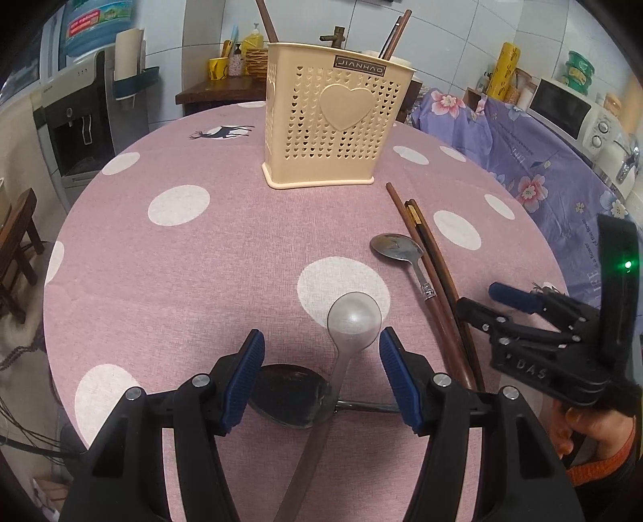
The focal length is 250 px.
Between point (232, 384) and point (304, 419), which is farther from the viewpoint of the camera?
point (304, 419)

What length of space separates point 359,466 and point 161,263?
20.0 cm

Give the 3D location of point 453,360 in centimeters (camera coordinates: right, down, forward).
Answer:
(9.3, 6.5, 14.9)

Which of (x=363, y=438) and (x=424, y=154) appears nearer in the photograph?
(x=363, y=438)

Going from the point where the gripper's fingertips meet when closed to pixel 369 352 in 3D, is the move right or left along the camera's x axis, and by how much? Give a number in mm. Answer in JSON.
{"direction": "right", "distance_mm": 32}

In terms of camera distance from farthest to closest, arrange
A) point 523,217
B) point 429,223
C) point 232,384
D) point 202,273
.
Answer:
point 523,217 → point 429,223 → point 202,273 → point 232,384

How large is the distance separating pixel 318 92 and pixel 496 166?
0.990 m

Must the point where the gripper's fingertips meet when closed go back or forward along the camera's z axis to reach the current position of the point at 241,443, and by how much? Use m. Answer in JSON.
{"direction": "back", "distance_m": 0.025}

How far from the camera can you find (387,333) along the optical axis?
0.110 m

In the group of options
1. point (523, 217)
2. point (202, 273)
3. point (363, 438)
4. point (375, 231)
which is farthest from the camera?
point (523, 217)

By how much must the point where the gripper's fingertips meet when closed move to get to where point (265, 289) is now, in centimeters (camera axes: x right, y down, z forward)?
(-4.0, -2.0, 4.2)

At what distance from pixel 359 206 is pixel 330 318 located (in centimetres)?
13.7

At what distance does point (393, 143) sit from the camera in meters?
0.407

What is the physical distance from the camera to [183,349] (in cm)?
13.3

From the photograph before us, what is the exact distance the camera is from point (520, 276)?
0.237m

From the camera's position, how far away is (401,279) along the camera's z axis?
199 mm

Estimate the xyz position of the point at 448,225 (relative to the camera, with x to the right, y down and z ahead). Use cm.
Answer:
(15.1, -5.3, 26.6)

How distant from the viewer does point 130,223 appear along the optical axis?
0.188m

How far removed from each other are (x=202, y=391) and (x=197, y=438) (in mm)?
20

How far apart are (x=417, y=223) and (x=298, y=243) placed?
0.432ft

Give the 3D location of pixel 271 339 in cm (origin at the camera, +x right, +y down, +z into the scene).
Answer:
(-3.2, 4.4, 15.0)

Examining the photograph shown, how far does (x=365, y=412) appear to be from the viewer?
12.8 cm

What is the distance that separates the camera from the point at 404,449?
0.376 ft

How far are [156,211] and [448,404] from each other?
27.0 centimetres

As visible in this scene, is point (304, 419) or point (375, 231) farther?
point (375, 231)

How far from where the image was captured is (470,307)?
161 mm

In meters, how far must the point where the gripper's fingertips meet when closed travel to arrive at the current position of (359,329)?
0.043
